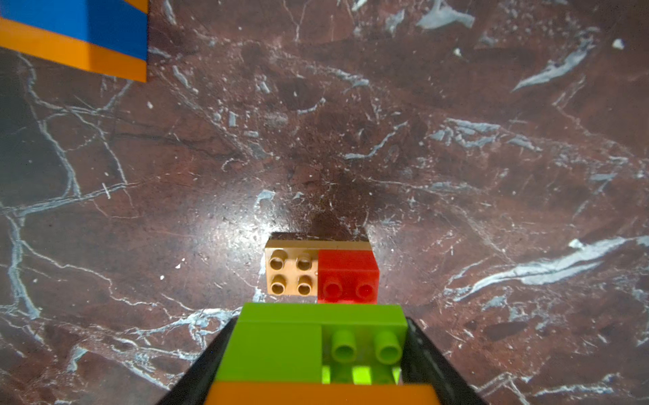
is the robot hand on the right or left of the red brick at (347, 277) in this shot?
left
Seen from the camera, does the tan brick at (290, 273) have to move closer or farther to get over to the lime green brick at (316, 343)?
closer
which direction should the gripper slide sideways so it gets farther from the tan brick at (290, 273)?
right
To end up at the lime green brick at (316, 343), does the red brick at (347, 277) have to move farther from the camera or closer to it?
closer
